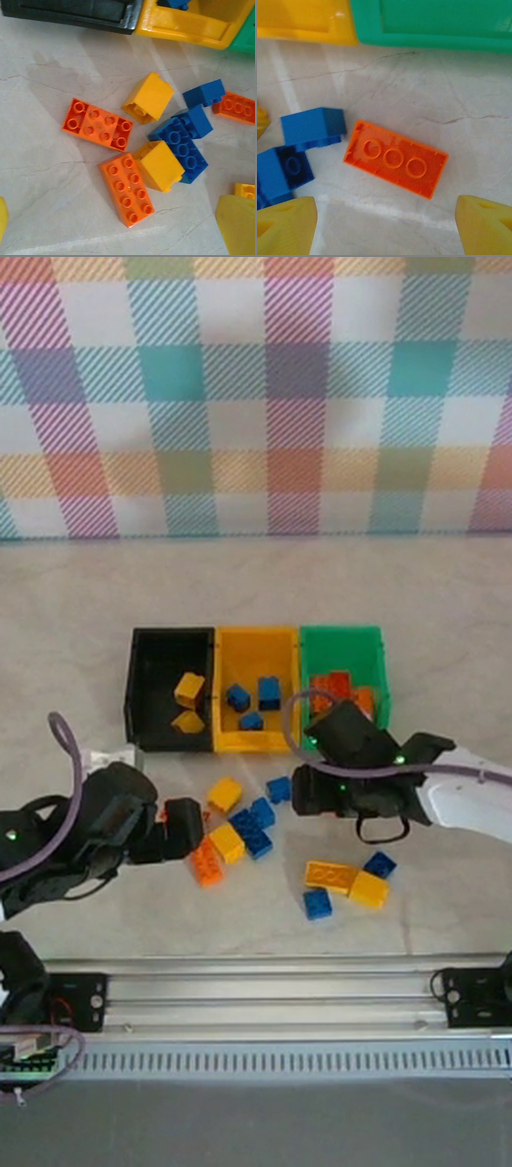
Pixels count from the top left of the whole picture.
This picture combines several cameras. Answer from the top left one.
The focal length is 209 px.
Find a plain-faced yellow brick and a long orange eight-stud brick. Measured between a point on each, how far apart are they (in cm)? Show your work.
Plain-faced yellow brick: pixel (158, 166), depth: about 19.5 cm
Long orange eight-stud brick: pixel (126, 188), depth: about 19.5 cm
Gap in the image plane: about 3.7 cm
Depth gap = 19.5 - 19.5 = 0.0 cm
Straight-line distance = sqrt(gap in the image plane^2 + depth gap^2) = sqrt(3.7^2 + 0.0^2) = 3.7 cm
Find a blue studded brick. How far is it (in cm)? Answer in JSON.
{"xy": [184, 149], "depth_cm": 21.9}
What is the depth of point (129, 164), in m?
0.20
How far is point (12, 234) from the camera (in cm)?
17.8
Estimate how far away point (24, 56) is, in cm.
20.0
